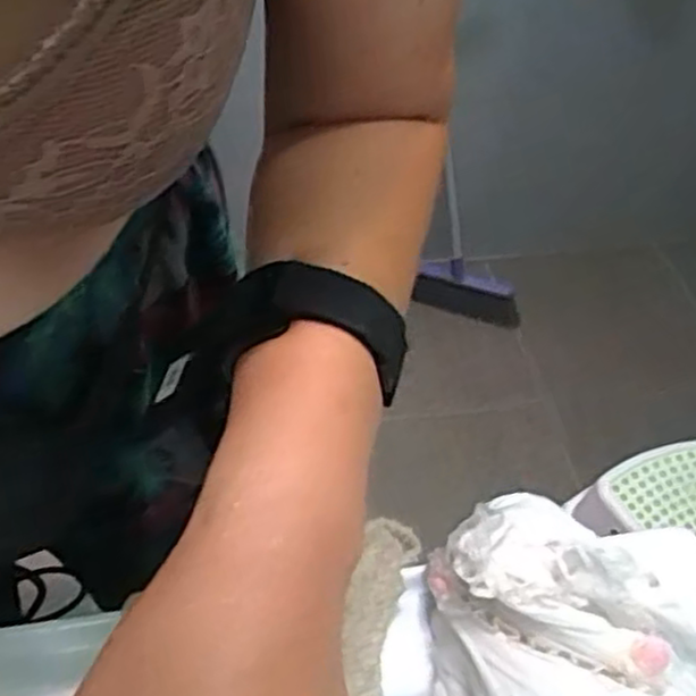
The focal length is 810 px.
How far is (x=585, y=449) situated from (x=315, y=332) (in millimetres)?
1306

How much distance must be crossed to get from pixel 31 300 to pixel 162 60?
0.148 meters

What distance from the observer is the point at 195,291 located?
47.9 cm

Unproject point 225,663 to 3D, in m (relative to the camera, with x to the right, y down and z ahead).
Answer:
(-0.032, 0.081, 0.217)

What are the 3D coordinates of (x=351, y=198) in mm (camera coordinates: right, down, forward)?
(1, -57, 301)

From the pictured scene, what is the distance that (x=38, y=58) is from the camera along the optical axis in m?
0.192

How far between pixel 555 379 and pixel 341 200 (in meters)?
1.369

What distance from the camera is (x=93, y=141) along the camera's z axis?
0.699ft

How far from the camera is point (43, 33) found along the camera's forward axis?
189 mm

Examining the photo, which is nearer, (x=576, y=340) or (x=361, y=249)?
(x=361, y=249)

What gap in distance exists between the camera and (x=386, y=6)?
0.875 feet

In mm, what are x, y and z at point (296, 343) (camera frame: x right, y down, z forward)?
(-17, -2, 264)

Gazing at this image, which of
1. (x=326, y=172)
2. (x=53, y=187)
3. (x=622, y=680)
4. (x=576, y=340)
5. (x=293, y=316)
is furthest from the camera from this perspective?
(x=576, y=340)

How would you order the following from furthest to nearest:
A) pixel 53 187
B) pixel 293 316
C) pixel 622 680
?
pixel 622 680, pixel 293 316, pixel 53 187

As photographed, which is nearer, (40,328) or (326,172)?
(326,172)

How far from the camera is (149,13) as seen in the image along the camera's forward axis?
0.650 ft

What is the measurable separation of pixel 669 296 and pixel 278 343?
155.3 centimetres

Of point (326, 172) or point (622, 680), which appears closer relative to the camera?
point (326, 172)

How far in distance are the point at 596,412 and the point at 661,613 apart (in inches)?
48.19

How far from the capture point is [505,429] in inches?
62.10

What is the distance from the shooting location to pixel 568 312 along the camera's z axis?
5.679 ft

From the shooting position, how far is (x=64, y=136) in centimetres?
20.8

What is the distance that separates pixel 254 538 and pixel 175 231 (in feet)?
0.870
